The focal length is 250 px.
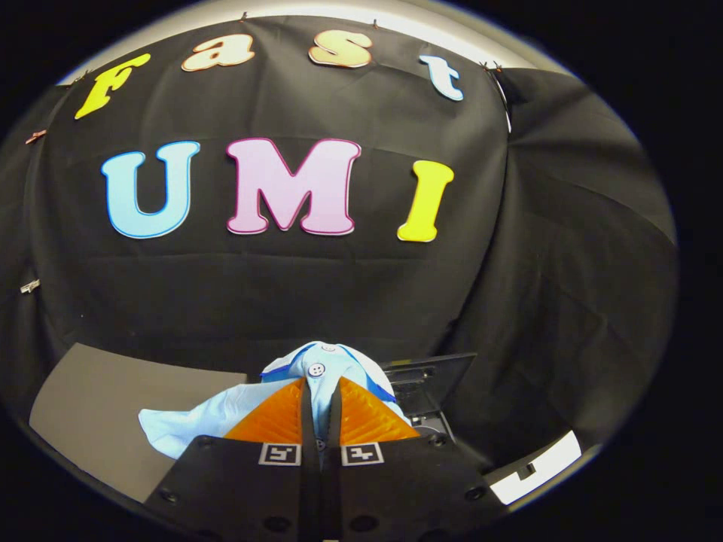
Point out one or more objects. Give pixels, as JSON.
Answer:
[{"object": "flat grey tabletop", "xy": [93, 410]}]

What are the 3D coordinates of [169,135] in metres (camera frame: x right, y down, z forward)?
(-0.491, -0.439, 0.412)

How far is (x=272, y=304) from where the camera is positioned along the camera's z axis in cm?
74.0

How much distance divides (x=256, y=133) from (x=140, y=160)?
352 mm

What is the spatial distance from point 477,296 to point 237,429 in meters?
1.022

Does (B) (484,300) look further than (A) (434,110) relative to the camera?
Yes

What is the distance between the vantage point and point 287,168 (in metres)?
0.584

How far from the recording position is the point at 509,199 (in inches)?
30.71

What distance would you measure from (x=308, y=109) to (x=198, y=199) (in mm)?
413

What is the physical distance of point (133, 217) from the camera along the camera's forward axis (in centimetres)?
46.4

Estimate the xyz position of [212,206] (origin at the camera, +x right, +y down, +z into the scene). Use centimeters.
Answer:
(-39.5, -20.7, 55.8)

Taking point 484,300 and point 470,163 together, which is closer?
point 470,163

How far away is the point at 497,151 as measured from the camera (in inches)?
28.49

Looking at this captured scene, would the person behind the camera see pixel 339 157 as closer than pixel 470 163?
Yes

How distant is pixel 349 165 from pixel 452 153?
0.359 meters

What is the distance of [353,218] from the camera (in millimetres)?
702

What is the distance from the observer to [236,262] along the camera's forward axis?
0.648 m

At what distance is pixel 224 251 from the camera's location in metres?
0.623
